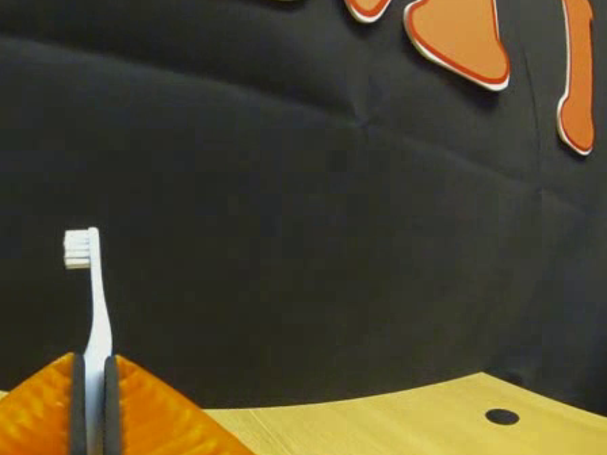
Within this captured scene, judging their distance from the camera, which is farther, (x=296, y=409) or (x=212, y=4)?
(x=296, y=409)

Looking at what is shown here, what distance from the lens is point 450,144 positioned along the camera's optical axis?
17.06 inches

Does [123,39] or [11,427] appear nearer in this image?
[11,427]

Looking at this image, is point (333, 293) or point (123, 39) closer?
point (123, 39)

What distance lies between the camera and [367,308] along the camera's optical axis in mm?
428

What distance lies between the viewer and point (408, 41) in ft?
1.208

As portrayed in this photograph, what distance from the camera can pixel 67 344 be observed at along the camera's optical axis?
0.955ft

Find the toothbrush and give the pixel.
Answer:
(100, 310)

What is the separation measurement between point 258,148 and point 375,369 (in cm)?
31.1

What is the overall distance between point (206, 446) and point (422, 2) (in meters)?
0.418

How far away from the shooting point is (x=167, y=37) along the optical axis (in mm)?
268

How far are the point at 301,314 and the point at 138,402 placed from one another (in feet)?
0.936

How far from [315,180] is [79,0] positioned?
9.42 inches

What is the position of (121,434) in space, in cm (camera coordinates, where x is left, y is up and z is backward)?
(3.7, -5.9, -9.0)

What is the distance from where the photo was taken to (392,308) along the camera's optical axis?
0.448 meters

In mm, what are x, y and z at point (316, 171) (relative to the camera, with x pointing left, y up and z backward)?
(-11, 50, -354)

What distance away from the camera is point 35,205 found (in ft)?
0.835

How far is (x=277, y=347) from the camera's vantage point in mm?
387
